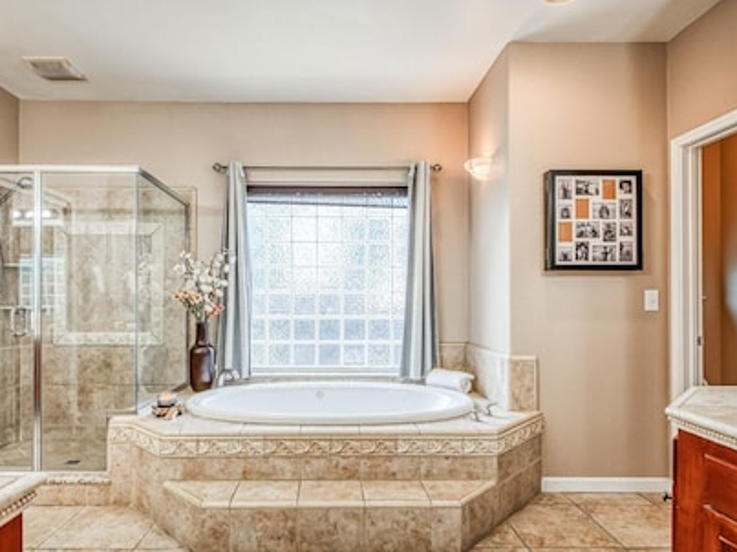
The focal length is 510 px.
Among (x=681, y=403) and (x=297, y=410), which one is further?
(x=297, y=410)

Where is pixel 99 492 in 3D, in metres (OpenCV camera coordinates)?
(-1.47, 1.19, 2.78)

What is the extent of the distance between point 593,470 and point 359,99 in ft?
9.42

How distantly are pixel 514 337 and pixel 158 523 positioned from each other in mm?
2119

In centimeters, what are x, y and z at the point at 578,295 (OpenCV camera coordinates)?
(120, 11, 289)

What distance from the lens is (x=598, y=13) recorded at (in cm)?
260

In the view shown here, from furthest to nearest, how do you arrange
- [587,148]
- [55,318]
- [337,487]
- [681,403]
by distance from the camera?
[55,318], [587,148], [337,487], [681,403]

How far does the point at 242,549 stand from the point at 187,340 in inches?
71.2

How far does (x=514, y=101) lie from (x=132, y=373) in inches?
111

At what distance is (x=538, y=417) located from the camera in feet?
9.23

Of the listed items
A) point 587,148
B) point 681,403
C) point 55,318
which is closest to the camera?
point 681,403

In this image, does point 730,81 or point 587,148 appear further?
point 587,148

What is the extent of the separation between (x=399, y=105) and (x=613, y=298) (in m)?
2.02

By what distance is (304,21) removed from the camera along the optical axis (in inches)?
104

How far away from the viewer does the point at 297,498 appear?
2317 mm

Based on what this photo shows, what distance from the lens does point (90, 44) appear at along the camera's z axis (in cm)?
292

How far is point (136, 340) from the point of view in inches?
129

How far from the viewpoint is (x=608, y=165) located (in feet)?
9.49

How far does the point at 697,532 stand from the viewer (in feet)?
4.83

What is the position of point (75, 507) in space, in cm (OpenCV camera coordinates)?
(-159, 126, 276)

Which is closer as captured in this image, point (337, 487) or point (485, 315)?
point (337, 487)

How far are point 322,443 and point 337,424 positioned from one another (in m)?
0.12

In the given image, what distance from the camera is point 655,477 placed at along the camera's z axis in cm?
287
